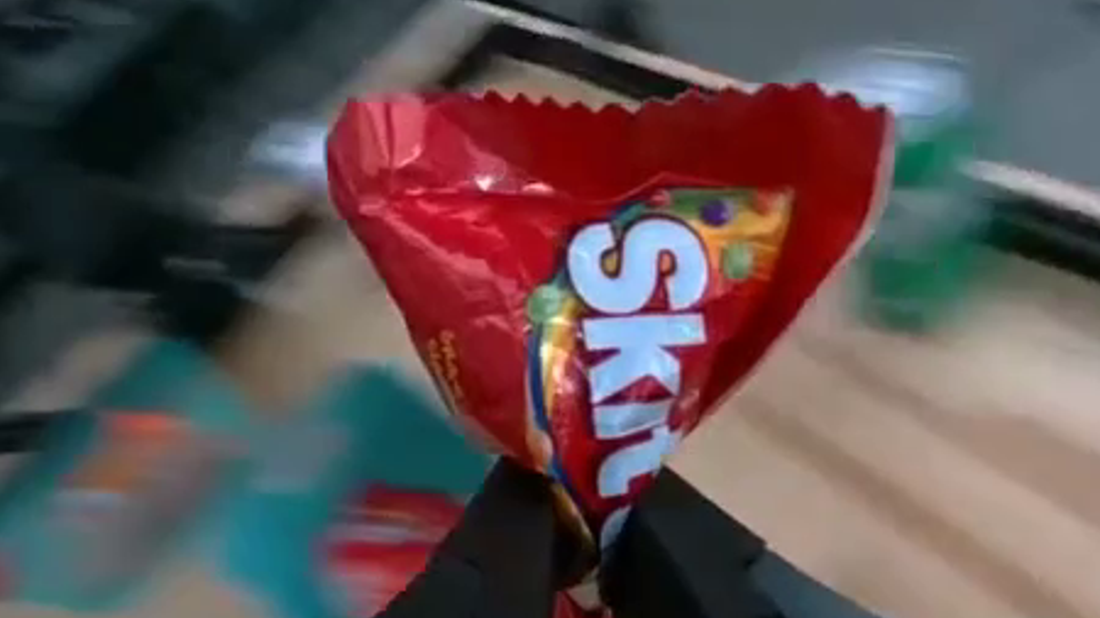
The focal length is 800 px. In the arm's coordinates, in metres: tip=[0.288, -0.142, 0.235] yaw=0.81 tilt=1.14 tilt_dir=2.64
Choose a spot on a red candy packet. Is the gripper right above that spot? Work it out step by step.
Red candy packet: at (609, 245)
Going straight down, the gripper lands at: (595, 481)
Error right in the picture: about 0.016 m
Error up in the picture: about 0.012 m
Picture right, in the arm's axes = (cos(yaw), sin(yaw)) = (cos(0.81), sin(0.81)) = (0.689, 0.724)
Picture up, in the arm's axes = (-sin(yaw), cos(yaw)) = (-0.724, 0.689)
Move = error right * picture right + error up * picture up = 0.016 * (0.689, 0.724) + 0.012 * (-0.724, 0.689) = (0.002, 0.020) m
Target = tip + move = (0.288, -0.142) + (0.002, 0.020) = (0.290, -0.122) m
Length of the move = sqrt(0.002^2 + 0.020^2) = 0.02010 m
Lined up (within 0.02 m)? 0.02010 >= 0.02, so no
